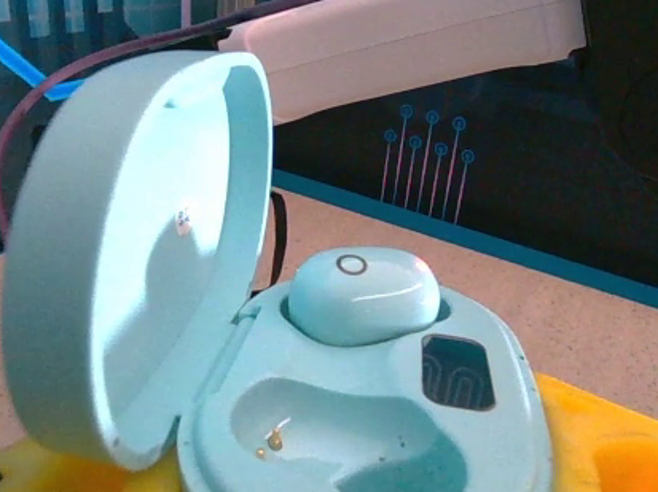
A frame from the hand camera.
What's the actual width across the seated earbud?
About 2.0 centimeters across.
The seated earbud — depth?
Close to 8.0 centimeters.
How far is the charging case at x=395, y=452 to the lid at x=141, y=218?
They're about 3.6 centimeters apart.
